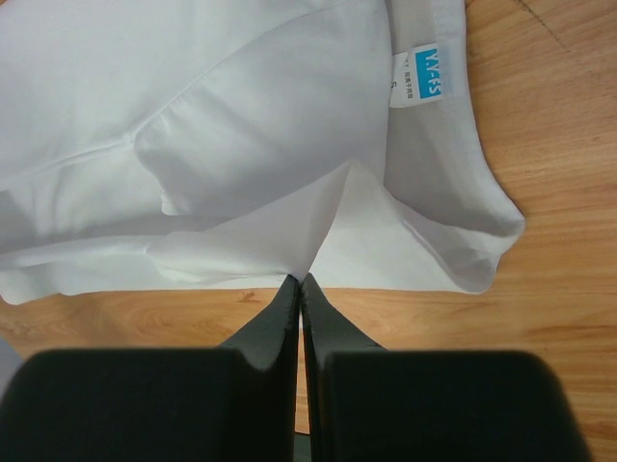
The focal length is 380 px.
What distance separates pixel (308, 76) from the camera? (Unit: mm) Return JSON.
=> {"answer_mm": 197}
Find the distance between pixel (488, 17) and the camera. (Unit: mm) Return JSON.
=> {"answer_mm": 156}
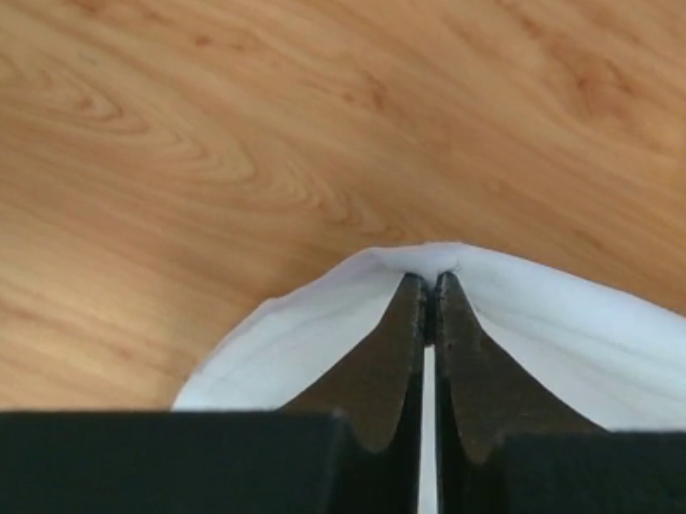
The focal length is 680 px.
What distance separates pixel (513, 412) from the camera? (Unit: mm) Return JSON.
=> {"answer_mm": 34}
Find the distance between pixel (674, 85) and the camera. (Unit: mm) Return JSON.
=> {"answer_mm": 492}
